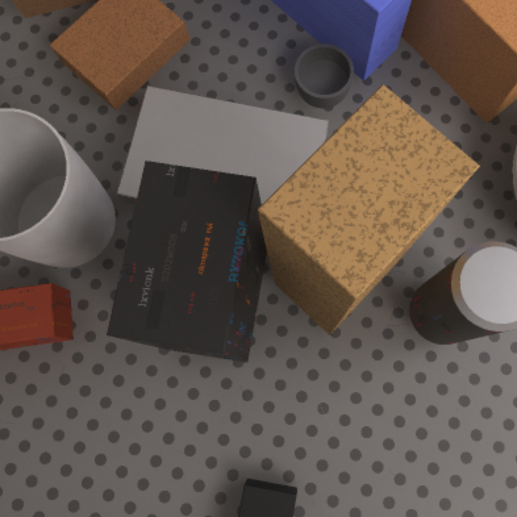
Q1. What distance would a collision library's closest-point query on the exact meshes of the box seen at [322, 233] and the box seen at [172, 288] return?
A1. approximately 1 cm

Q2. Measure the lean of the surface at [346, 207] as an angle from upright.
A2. approximately 90°

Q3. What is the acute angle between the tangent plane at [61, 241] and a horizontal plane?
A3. approximately 88°

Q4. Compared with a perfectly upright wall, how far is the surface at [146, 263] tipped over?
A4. approximately 90°

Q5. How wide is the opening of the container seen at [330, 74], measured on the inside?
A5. approximately 4 cm

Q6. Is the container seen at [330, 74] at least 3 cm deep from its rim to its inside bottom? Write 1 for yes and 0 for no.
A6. 0

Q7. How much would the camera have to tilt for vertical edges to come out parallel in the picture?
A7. approximately 77°

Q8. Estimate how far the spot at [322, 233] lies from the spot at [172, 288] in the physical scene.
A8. approximately 10 cm

